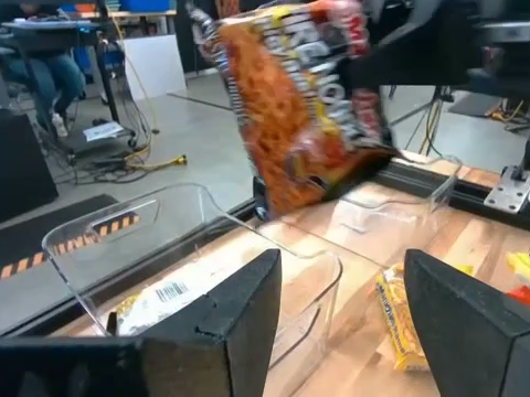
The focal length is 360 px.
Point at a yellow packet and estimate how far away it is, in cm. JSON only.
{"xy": [412, 362], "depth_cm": 32.0}
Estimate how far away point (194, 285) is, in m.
0.37
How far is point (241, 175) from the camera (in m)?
2.61
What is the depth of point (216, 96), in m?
4.58
